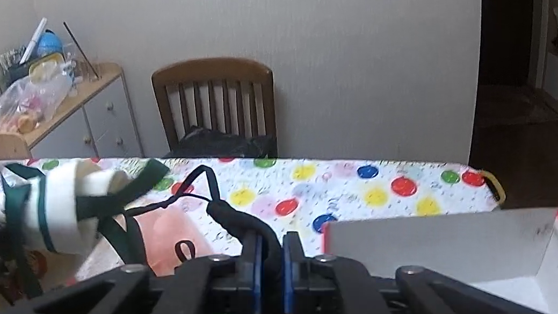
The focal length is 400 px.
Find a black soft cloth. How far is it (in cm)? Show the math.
Location: (202, 142)
Edge pixels: (179, 142), (276, 142)
Span in pixels = 276 - 179 = 97 px
Actual span ≈ 33.5 cm
Depth = focal length * actual span / span in pixels = 400 * 33.5 / 97 = 138.1 cm
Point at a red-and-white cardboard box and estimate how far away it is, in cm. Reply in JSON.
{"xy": [530, 258], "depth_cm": 38.3}
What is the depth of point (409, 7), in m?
1.15
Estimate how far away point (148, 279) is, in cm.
9.4
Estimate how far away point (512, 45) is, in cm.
251.1
